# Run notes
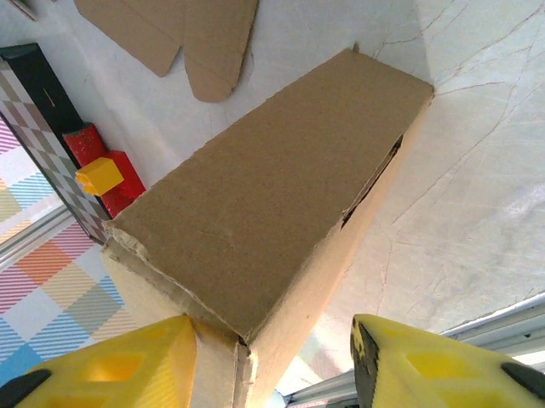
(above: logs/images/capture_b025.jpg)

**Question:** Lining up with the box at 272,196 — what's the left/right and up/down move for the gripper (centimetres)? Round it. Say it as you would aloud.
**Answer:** zero centimetres left and three centimetres up

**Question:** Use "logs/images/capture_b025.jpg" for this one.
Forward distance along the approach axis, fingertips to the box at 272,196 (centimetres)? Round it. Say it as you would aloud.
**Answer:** three centimetres

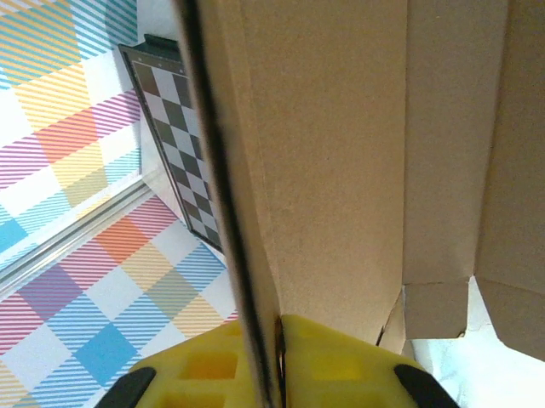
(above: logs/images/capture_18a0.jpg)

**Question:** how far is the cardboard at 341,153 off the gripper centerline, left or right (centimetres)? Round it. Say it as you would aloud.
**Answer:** three centimetres right

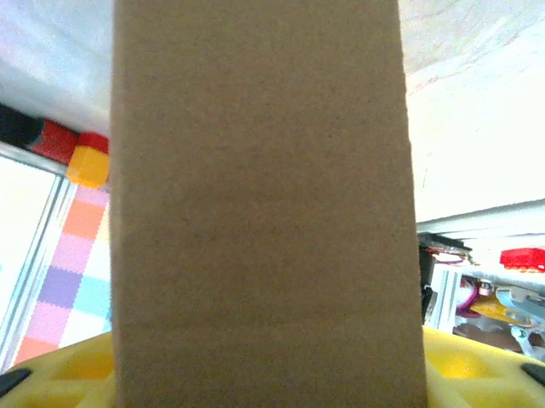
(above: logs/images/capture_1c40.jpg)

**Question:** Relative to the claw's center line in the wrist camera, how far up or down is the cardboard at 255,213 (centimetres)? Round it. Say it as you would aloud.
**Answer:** five centimetres up

